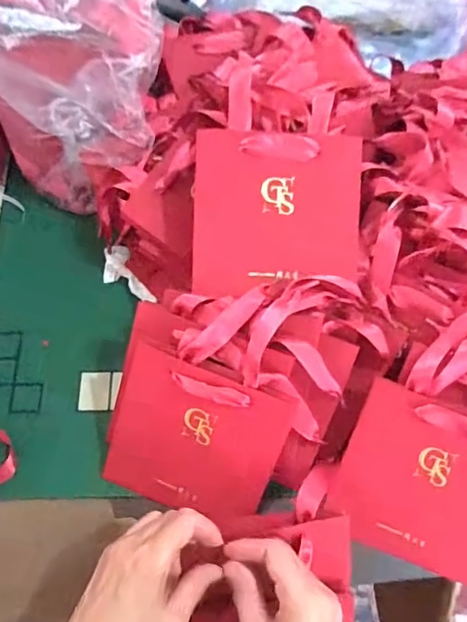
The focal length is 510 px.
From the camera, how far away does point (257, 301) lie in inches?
16.27

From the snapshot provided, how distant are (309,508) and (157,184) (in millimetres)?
319

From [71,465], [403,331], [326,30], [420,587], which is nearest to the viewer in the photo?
[403,331]

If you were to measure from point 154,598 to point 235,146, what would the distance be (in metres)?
0.35

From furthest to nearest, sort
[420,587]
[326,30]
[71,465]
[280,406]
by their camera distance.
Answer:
[420,587], [326,30], [71,465], [280,406]

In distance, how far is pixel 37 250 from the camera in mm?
566

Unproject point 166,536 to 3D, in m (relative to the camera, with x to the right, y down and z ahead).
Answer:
(-0.045, 0.153, 0.323)

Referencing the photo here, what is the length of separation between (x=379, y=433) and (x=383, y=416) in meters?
0.01

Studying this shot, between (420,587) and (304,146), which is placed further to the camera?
(420,587)

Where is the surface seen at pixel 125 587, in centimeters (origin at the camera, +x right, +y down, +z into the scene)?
(-7.0, 17.9, 30.4)

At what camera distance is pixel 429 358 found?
0.41 metres

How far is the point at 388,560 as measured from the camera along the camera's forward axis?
40.8 centimetres

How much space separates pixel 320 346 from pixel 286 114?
0.20 m

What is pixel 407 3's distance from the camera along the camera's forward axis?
26.91 inches

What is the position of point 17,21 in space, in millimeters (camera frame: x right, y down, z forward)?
(-179, -236, 455)

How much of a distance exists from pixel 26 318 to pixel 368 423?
1.180ft

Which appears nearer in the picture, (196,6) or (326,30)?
(326,30)

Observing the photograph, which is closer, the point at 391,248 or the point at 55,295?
the point at 391,248

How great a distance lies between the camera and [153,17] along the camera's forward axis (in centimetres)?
50.1

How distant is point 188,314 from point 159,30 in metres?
0.26

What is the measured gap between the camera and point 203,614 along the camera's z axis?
447mm

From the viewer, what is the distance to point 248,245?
44.2cm

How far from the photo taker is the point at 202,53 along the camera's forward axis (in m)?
0.60
